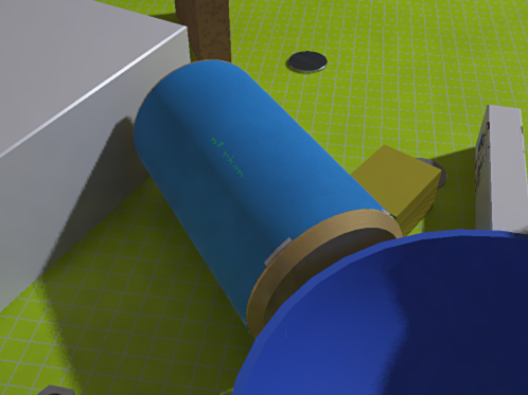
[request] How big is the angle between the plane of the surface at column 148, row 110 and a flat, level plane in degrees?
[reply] Approx. 52°.
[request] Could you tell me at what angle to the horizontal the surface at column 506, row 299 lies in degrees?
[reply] Approx. 55°.
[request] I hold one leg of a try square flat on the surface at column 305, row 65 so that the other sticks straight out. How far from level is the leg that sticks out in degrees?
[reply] Approx. 89°.
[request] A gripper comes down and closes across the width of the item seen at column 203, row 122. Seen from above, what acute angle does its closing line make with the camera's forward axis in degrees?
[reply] Approx. 61°.
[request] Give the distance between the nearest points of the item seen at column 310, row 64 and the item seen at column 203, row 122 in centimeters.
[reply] Approx. 9.2 cm.
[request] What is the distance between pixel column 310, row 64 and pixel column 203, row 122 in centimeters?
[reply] Approx. 17.0 cm.
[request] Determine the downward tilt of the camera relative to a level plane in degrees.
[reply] Approx. 43°.
